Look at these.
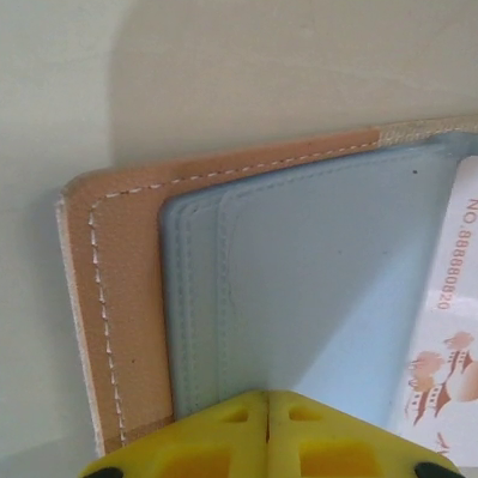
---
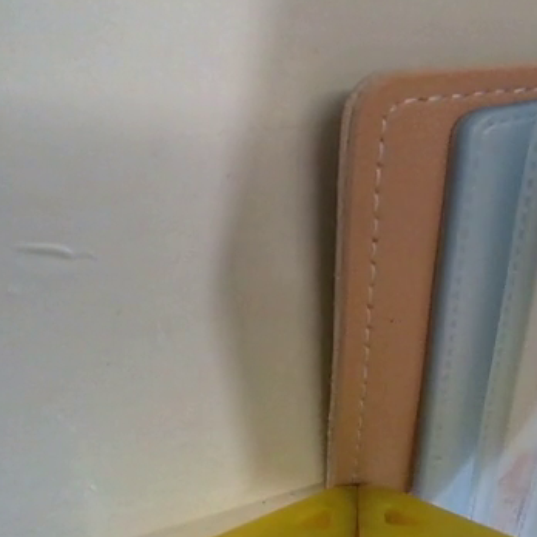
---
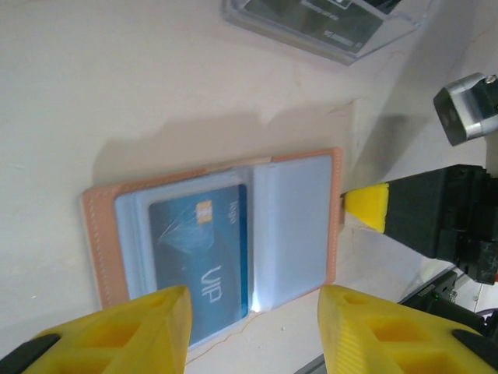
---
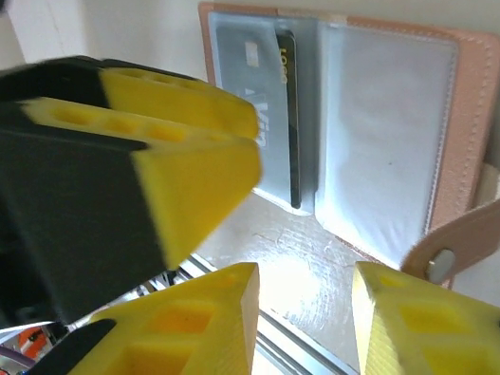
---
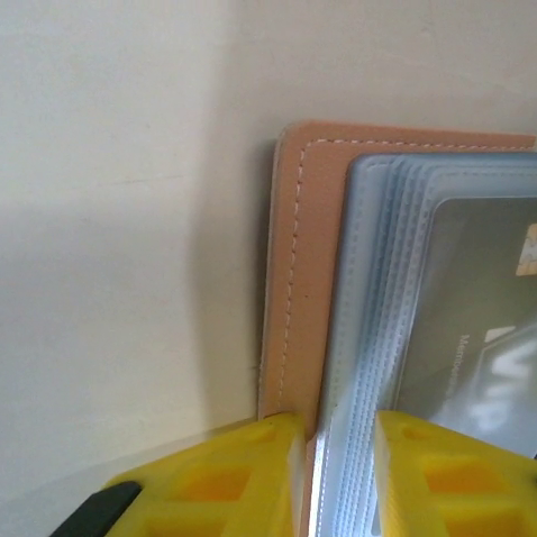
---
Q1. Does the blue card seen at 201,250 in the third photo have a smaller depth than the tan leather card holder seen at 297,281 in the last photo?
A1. nope

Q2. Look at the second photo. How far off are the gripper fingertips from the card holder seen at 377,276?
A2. 0.04 m

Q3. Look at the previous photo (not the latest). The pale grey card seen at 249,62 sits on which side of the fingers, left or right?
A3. left

